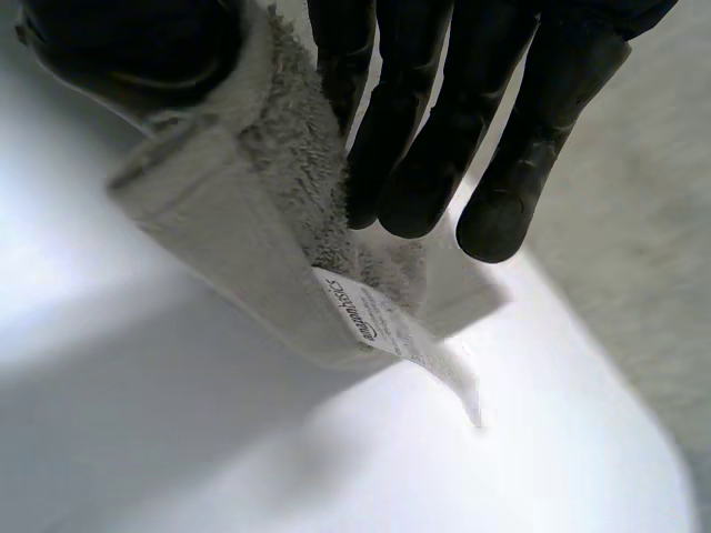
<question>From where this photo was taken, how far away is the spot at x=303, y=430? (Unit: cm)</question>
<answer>In camera coordinates, the spot at x=303, y=430 has a depth of 20 centimeters.</answer>
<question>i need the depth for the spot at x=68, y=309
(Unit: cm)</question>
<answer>Measured from the camera, the spot at x=68, y=309 is 16 centimeters away.</answer>
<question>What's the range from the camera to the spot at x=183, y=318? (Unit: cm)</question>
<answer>The spot at x=183, y=318 appears at a camera distance of 19 centimeters.</answer>
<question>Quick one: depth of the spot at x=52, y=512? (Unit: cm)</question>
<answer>In camera coordinates, the spot at x=52, y=512 has a depth of 12 centimeters.</answer>
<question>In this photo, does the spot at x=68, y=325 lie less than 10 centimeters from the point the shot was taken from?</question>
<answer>No</answer>
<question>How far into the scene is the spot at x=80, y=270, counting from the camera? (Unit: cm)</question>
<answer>From the lens, the spot at x=80, y=270 is about 17 centimeters away.</answer>
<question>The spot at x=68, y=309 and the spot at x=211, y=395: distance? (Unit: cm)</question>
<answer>A string stretched from the spot at x=68, y=309 to the spot at x=211, y=395 would measure 6 centimeters.</answer>
